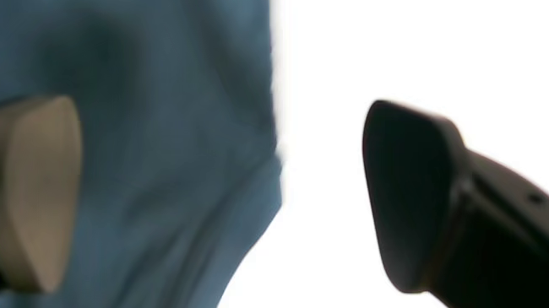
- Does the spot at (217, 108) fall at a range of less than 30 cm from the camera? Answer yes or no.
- yes
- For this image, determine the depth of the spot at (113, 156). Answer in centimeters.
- 21.2 cm
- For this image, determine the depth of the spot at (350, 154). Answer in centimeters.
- 26.3 cm
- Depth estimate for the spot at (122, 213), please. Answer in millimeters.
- 217 mm
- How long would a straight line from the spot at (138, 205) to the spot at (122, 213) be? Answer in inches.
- 0.4 in
